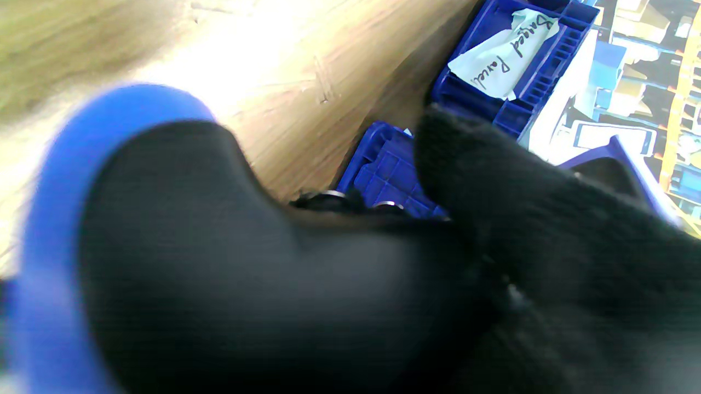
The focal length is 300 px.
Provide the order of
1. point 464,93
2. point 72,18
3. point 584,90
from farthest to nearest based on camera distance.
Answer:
1. point 584,90
2. point 464,93
3. point 72,18

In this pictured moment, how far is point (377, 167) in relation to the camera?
317 mm

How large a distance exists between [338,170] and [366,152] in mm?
40

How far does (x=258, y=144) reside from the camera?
0.224m

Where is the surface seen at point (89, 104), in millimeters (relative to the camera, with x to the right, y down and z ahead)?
(-115, -39, 128)

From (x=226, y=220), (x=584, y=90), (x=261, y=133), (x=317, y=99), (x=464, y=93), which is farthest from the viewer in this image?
(x=584, y=90)

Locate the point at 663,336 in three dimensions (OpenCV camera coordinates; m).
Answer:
(0.047, 0.022, 0.044)

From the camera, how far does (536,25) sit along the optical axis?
38.7 centimetres

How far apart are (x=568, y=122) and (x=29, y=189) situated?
2.757ft

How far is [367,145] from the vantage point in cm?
32.9

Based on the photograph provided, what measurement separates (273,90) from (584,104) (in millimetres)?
768

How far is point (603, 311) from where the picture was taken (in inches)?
1.94

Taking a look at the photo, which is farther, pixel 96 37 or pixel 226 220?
pixel 96 37

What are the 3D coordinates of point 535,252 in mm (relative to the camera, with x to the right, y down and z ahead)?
(34, 11, 56)

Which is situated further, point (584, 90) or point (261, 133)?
point (584, 90)

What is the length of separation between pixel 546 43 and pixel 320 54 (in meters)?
0.321

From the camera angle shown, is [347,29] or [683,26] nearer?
[347,29]

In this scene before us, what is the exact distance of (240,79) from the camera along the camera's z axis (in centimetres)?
18.1

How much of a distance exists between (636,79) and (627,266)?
36.70 inches

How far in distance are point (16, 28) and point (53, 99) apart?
1.05 inches

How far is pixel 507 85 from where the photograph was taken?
0.390 meters

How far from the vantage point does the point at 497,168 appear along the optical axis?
0.064m

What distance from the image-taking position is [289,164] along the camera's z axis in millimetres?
268
